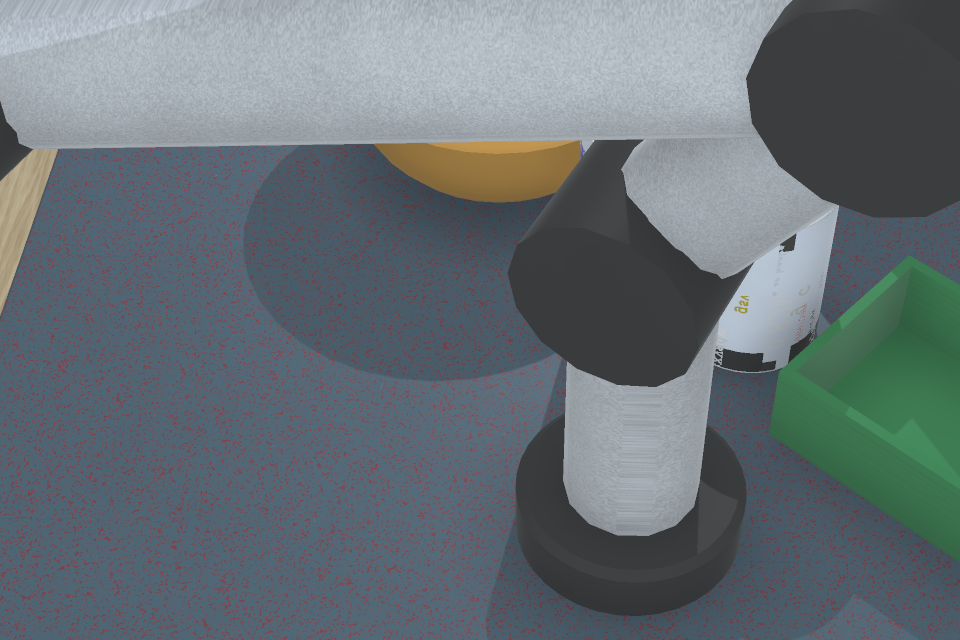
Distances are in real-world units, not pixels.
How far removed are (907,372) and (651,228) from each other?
0.306 metres

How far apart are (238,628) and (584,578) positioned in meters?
0.162

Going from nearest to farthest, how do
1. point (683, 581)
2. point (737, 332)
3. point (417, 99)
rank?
point (417, 99) → point (683, 581) → point (737, 332)

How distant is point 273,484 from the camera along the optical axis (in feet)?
2.994

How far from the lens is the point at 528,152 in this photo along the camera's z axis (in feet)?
3.146

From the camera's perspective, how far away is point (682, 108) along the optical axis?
62.2 centimetres

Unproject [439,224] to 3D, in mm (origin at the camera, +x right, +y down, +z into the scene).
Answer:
(-23, -54, 1035)

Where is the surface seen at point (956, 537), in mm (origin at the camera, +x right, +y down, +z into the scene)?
(224, 102, 867)

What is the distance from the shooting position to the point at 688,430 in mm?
801

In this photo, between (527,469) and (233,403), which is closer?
(527,469)

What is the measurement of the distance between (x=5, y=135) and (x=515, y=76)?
0.206 meters

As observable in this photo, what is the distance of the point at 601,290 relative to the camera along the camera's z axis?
71.4 cm

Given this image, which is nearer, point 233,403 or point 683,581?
point 683,581

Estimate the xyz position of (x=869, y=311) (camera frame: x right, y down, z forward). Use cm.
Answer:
(19.6, -0.4, 92.9)

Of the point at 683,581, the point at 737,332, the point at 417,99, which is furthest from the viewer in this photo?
the point at 737,332

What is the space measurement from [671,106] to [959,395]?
1.256ft

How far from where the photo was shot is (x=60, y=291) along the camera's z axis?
100.4 centimetres

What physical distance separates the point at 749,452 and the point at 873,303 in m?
0.098

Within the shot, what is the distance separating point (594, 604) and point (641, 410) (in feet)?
0.390

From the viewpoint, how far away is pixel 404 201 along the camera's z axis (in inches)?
41.24

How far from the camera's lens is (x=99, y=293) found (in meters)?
1.002

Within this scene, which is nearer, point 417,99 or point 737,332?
point 417,99

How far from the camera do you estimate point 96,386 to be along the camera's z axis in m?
0.957
